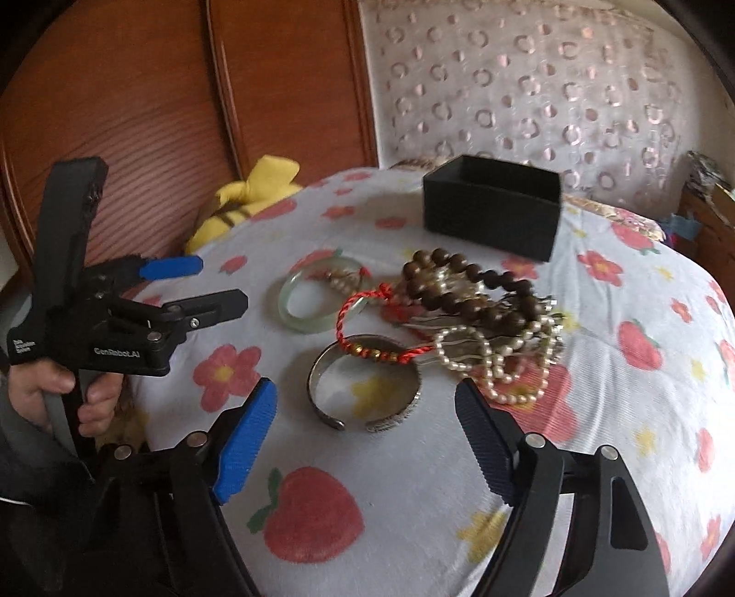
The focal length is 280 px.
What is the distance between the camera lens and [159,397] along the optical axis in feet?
0.51

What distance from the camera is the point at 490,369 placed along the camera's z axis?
13.9 cm

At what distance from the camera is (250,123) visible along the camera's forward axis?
708 millimetres

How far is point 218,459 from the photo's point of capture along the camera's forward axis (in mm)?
62

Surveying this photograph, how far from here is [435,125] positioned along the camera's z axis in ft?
5.76

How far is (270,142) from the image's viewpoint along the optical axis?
2.652ft

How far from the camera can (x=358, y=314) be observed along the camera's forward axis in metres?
0.19

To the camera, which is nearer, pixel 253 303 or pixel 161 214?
pixel 253 303

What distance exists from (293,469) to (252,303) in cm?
14.1

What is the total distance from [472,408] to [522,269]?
0.17m

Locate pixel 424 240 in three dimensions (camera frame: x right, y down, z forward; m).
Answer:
(0.055, -0.065, 0.256)

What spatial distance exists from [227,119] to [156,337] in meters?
0.86

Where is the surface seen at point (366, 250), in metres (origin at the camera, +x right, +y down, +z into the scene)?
(0.001, -0.055, 0.256)

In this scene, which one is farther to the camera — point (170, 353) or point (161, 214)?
point (161, 214)

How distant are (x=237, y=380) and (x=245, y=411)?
0.293 feet

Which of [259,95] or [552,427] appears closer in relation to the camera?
[552,427]

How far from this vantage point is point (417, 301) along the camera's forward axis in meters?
0.19
